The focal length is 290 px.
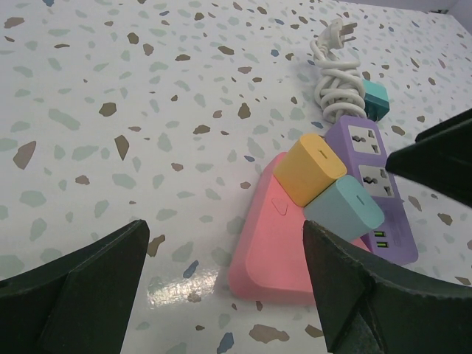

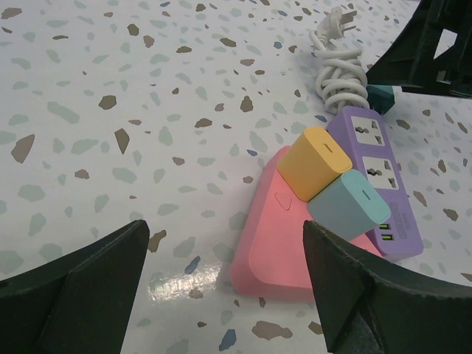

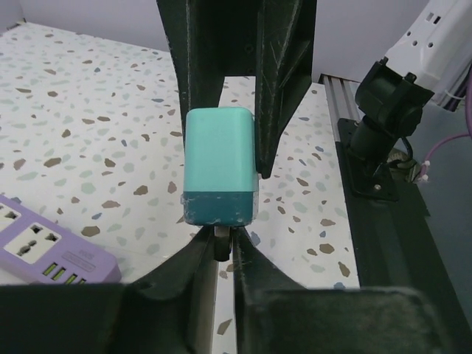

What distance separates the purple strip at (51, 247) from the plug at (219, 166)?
The 3D distance between the purple strip at (51, 247) and the plug at (219, 166) comes to 240 mm.
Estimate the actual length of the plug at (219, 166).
From one end to the other, the plug at (219, 166) is roughly 44 mm.
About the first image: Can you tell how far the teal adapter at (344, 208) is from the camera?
From the look of it, the teal adapter at (344, 208) is 201 mm from the camera.
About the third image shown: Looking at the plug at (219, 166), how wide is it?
The width across the plug at (219, 166) works out to 27 mm.
